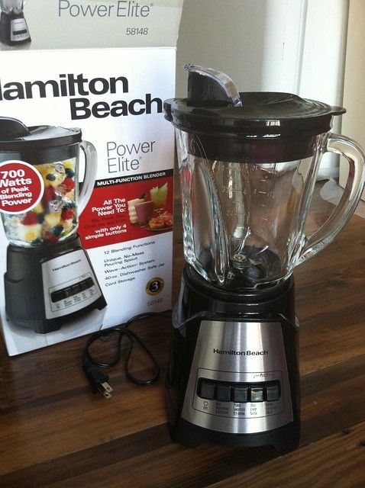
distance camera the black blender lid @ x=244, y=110 0.759 metres
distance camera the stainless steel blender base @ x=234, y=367 0.806 metres
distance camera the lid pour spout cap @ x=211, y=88 0.788 metres
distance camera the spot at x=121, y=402 0.901 metres
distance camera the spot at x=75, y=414 0.882 metres
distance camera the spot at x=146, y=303 1.051 metres
